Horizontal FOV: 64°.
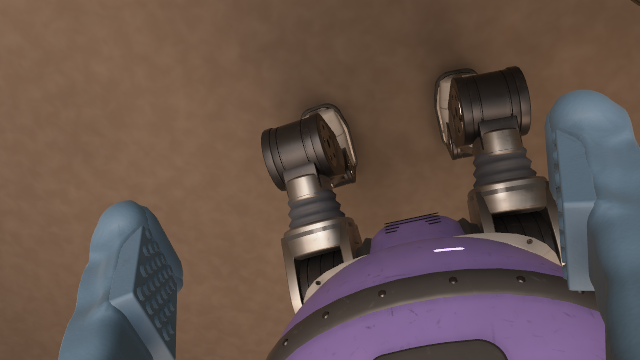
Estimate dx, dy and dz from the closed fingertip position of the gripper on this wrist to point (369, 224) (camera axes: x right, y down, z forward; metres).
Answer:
(0.133, 0.122, 1.293)

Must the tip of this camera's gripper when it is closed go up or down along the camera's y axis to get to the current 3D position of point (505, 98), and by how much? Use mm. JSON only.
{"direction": "up", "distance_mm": 140}

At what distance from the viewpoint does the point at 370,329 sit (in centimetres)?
45.3

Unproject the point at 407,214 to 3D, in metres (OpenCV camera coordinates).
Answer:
(0.242, 0.096, 1.406)

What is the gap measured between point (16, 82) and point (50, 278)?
64.4cm

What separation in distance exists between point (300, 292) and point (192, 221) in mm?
677

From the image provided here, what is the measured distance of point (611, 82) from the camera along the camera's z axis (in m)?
1.194

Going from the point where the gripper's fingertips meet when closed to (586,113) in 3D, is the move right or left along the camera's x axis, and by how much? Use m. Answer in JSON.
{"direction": "right", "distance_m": 0.050}

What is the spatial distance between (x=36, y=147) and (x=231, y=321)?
77.6 centimetres

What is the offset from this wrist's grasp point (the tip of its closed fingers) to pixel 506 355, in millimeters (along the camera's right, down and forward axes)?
(141, 135, 266)

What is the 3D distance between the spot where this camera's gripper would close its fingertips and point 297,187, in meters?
0.764

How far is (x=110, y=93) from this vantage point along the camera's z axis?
125.9 centimetres

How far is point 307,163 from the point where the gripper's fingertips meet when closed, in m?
0.778

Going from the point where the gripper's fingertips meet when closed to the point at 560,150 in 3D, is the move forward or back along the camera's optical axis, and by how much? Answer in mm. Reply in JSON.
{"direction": "back", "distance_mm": 31}

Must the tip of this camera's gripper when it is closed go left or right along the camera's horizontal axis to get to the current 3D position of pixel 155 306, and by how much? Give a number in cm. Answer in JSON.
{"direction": "left", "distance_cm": 4.4}

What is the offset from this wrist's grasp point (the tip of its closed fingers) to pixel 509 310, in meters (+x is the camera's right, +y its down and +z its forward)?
(0.156, 0.108, 0.299)

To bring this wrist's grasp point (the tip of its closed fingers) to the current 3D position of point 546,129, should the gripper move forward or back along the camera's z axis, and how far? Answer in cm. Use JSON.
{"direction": "back", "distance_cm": 1.9}

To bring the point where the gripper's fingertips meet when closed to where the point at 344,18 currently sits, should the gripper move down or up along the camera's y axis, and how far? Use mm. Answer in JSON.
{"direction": "up", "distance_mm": 368}

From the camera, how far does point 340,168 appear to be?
3.306 ft

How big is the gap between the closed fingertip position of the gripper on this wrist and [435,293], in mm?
348
